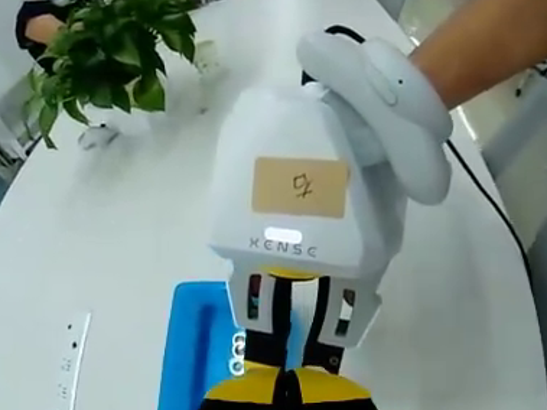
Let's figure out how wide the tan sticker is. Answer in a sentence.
Width-wise, the tan sticker comes in at 0.6 inches.
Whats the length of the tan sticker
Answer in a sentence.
Measured end to end, the tan sticker is approximately 1.0 inches.
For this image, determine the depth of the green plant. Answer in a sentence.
Seen from the camera, the green plant lies at a depth of 13.7 inches.
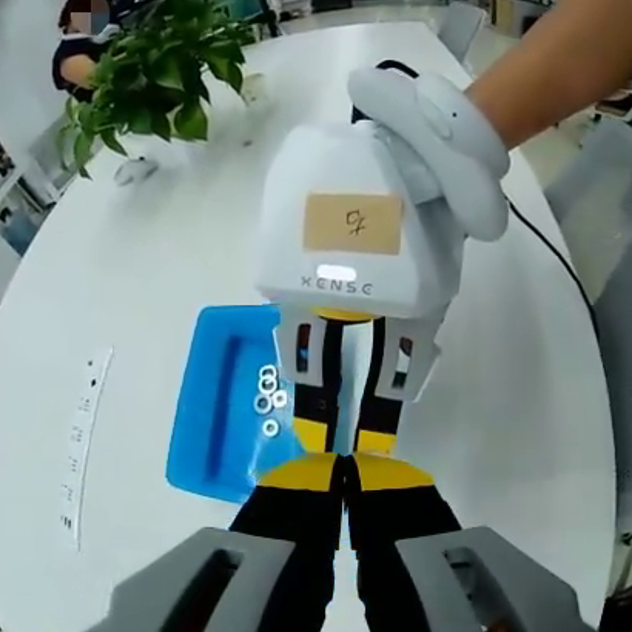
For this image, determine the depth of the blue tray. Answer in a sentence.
Seen from the camera, the blue tray lies at a depth of 10.4 inches.
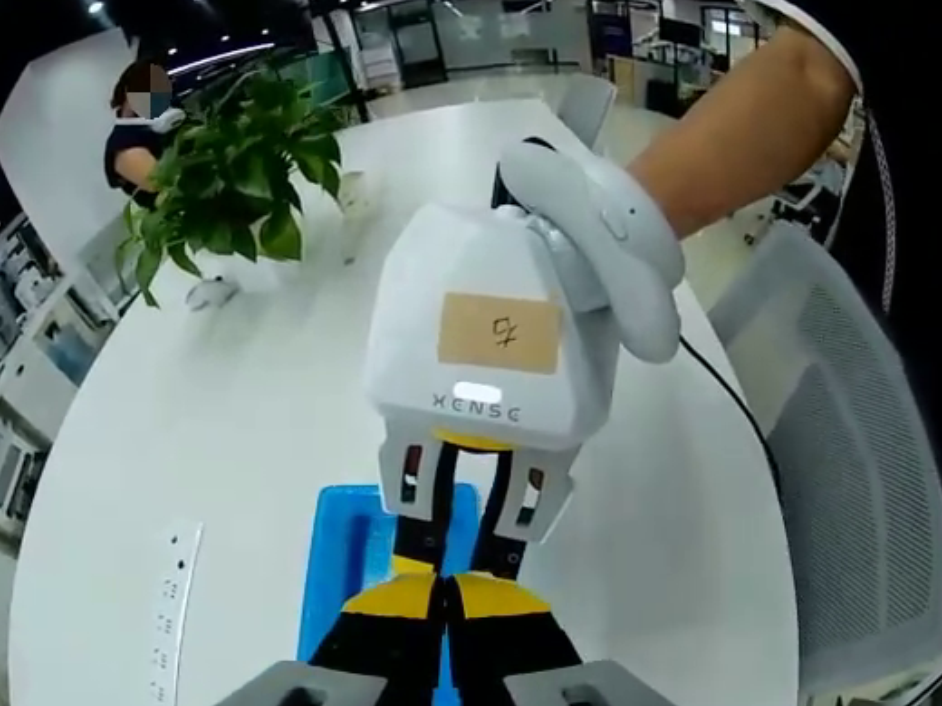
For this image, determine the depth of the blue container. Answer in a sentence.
Seen from the camera, the blue container lies at a depth of 11.8 inches.
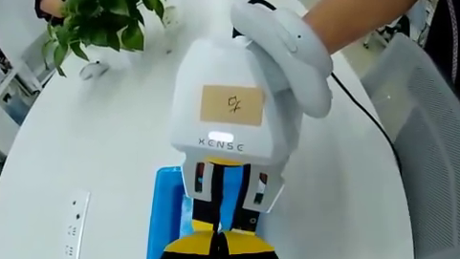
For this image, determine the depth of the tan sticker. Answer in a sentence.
Seen from the camera, the tan sticker lies at a depth of 3.2 inches.
